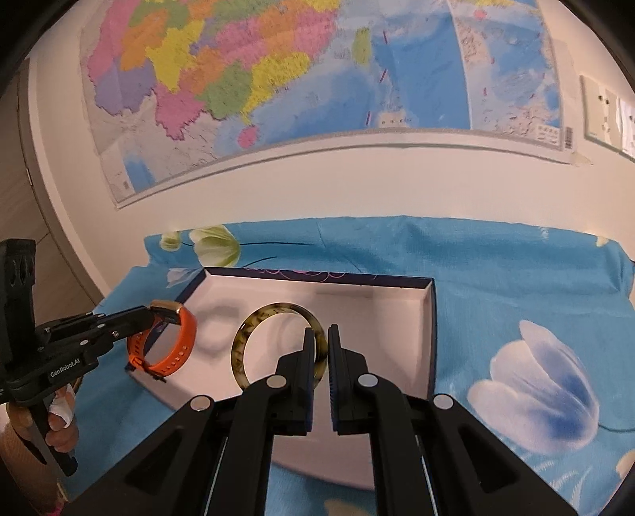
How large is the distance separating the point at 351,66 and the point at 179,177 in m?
0.34

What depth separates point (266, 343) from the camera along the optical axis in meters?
0.23

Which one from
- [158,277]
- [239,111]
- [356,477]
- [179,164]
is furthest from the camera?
[158,277]

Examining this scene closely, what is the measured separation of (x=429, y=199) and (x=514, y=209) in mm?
121

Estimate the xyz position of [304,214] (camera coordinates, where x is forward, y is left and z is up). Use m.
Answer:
(0.339, 0.021, 0.085)

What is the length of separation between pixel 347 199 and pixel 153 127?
37.3cm

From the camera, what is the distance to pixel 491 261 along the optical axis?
248 mm

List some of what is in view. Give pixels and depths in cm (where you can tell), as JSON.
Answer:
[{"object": "tortoiseshell bangle", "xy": [242, 341]}, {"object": "map", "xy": [318, 72], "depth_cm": 20.4}, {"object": "blue flowered cloth", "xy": [516, 286], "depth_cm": 21.2}]

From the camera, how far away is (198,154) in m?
0.32

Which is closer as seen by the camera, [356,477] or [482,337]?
[356,477]

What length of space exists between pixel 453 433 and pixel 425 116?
0.28 m

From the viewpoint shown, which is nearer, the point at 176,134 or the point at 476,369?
the point at 476,369

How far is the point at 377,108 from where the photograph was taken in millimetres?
216

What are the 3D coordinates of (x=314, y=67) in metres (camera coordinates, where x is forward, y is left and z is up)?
(0.200, 0.005, 0.234)

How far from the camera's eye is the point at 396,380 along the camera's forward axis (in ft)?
0.58

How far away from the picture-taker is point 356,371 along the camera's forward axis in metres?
0.09

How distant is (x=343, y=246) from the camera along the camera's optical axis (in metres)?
0.31

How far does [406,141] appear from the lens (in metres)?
0.23
